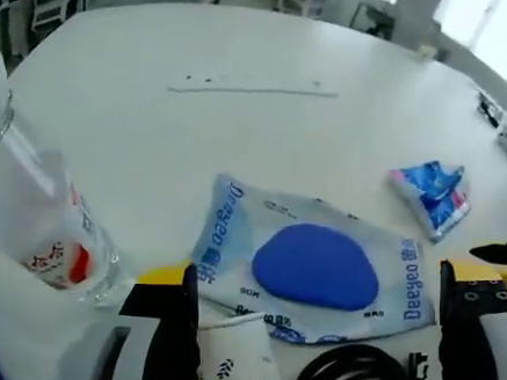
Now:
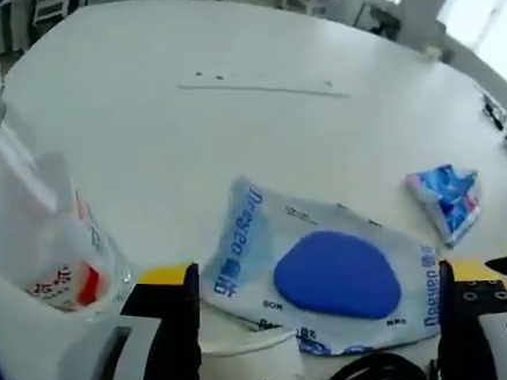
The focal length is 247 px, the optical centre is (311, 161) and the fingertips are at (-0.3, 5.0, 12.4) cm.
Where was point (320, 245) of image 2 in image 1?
[298, 237]
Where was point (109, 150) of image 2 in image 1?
[103, 149]
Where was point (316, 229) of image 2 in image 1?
[293, 223]
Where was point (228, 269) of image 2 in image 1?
[208, 257]
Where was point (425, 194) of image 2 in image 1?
[408, 189]
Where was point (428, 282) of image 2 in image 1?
[408, 275]
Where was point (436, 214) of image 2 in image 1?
[419, 210]
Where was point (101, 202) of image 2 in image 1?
[94, 196]
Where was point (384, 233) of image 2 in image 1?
[362, 226]
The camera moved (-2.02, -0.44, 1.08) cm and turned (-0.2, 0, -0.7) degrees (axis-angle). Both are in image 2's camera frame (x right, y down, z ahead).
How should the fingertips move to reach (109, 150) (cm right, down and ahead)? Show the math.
In image 1: (103, 149)
Lens distortion: too large to triangulate
Estimated depth ≈ 19.0 cm
Right of the camera ≈ -20.8 cm
Down from the camera ≈ -1.2 cm
From the fingertips = (right, down, depth) − fingertips = (-20.8, -1.2, 19.0) − (-0.3, 5.0, 12.4) = (-20.5, -6.2, 6.6) cm
Between the fingers? no
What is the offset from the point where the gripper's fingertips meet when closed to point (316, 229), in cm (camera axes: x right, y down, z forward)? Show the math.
In image 1: (293, 223)
Lens distortion: small
With the camera's turn undone = (293, 223) rotated by (0.2, 0, 0.7) degrees = (292, 222)
Disparity in x = 292 − 316 = -24 px
Pixels from centre = 292 − 311 = -19 px
Depth = (focal length × move right − pixels from centre × move ahead) ÷ disparity = (247 × (-2.02) − (-19) × 1.08) ÷ (-24) = (-498.94 − (-20.52)) ÷ (-24) = -478.42 ÷ (-24) = 19.9 cm
Right of the camera ≈ 0.4 cm
Down from the camera ≈ 5.7 cm
From the fingertips = (right, down, depth) − fingertips = (0.4, 5.7, 19.9) − (-0.3, 5.0, 12.4) = (0.7, 0.7, 7.5) cm
Between the fingers? no
